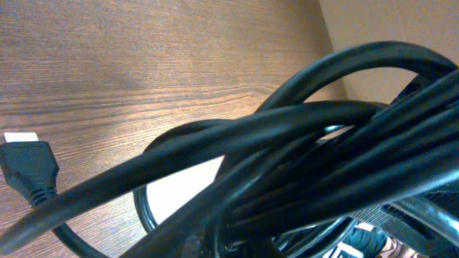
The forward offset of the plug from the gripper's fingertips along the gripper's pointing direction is 33 millimeters.
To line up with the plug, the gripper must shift left.
